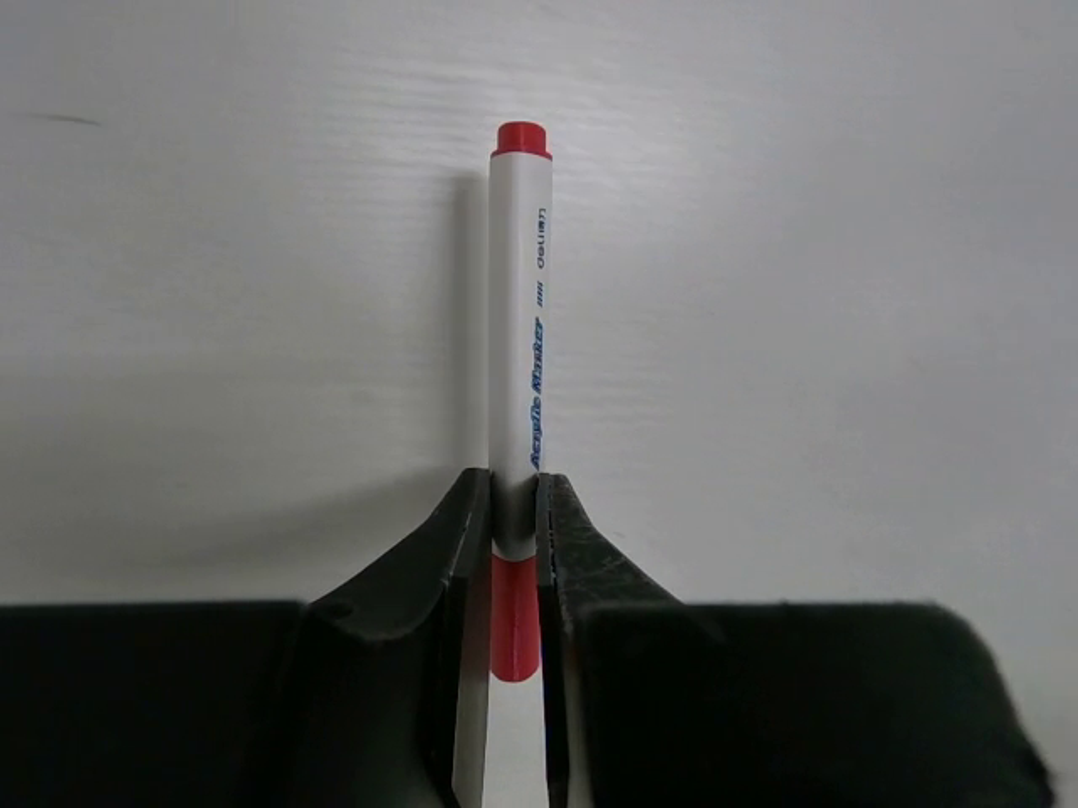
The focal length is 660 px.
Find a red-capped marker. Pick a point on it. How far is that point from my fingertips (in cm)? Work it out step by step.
Where the fingertips would meet: pixel (517, 485), depth ≈ 14.9 cm
Red-capped marker: pixel (522, 167), depth ≈ 13.3 cm
Ahead = object depth - fingertip depth = 13.3 - 14.9 = -1.6 cm
Right of the fingertips ≈ 0.2 cm
Down from the fingertips ≈ -6.6 cm
Straight-line distance = √(ahead² + right² + down²) = √((-1.6)² + 0.2² + (-6.6)²) = 6.8 cm
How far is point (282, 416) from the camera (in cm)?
15.4
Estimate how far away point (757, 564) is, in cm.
20.7
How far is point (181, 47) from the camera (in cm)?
13.6
